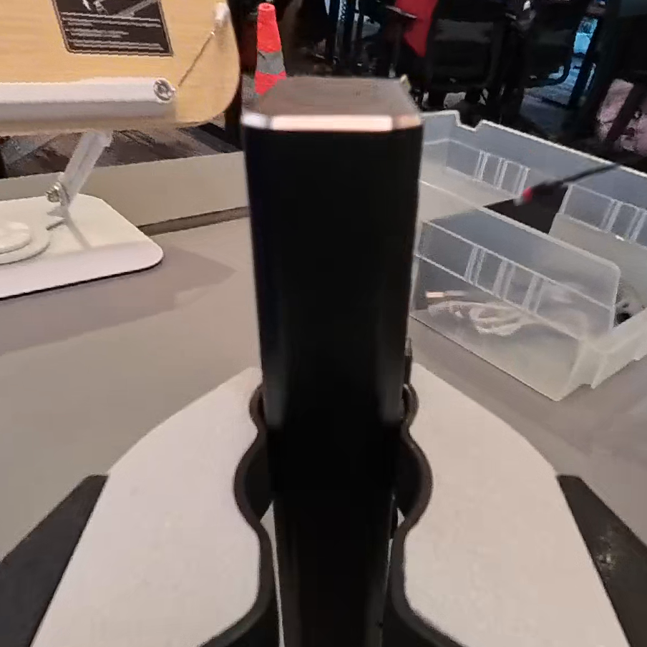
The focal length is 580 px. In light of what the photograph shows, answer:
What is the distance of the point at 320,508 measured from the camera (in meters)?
0.102

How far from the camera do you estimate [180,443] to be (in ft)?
0.323

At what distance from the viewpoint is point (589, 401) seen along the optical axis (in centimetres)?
38.0

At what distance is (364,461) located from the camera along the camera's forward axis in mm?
98

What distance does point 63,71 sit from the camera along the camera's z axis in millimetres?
382

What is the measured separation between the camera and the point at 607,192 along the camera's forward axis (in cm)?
51.2
